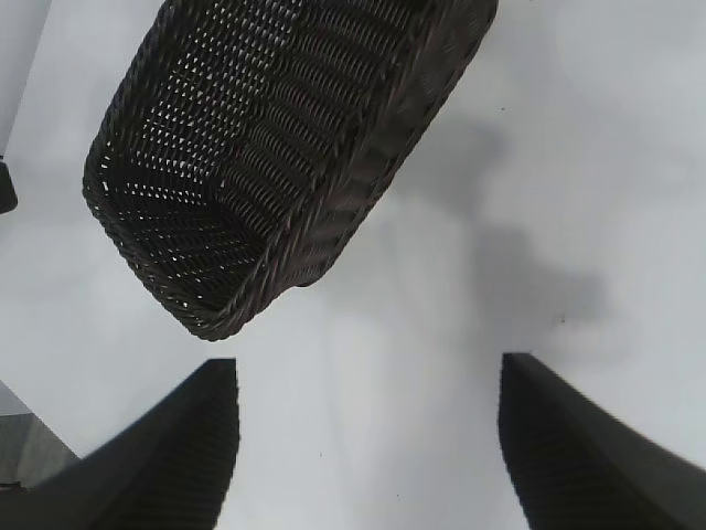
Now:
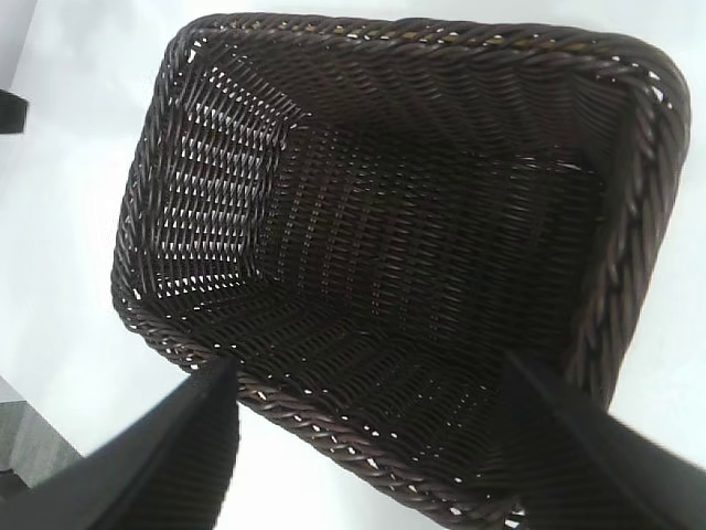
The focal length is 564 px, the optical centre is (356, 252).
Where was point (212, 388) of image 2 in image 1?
on the gripper
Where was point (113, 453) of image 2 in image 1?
on the gripper
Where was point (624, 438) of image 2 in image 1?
on the gripper
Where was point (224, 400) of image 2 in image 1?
on the gripper
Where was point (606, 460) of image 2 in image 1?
on the gripper
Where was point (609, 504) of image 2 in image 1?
on the gripper
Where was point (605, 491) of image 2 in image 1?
on the gripper
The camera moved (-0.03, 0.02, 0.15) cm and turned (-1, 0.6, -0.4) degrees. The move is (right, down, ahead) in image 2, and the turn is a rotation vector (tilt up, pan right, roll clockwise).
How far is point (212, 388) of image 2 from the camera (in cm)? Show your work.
In image 1: it moves with the camera, so can't triangulate
Depth by eye ~ 10.3 cm
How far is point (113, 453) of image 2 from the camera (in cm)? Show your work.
In image 1: it moves with the camera, so can't triangulate
Depth by eye ~ 8.3 cm
